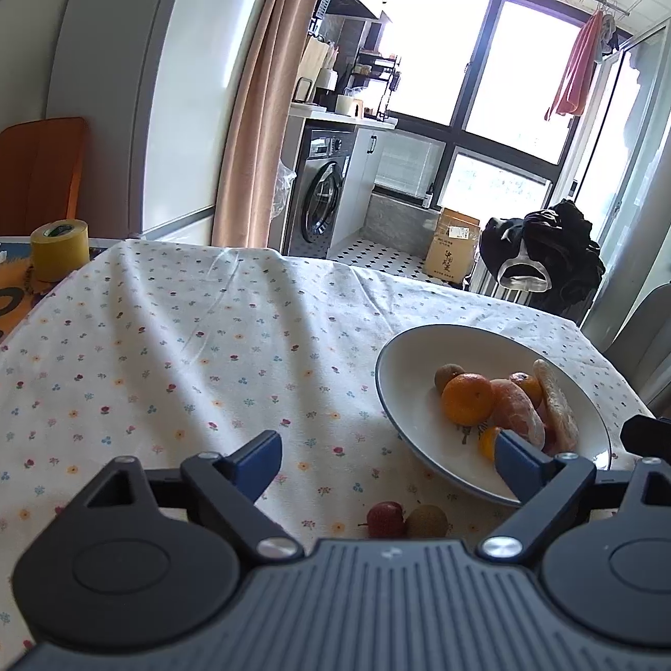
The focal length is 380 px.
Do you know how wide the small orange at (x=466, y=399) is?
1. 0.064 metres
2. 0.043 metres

2. 0.043 metres

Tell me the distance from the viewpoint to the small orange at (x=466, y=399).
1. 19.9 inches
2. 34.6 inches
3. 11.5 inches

3. 11.5 inches

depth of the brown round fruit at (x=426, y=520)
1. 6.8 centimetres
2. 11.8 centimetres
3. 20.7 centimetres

3. 20.7 centimetres

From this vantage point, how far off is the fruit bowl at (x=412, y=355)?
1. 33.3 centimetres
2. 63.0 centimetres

1. 33.3 centimetres

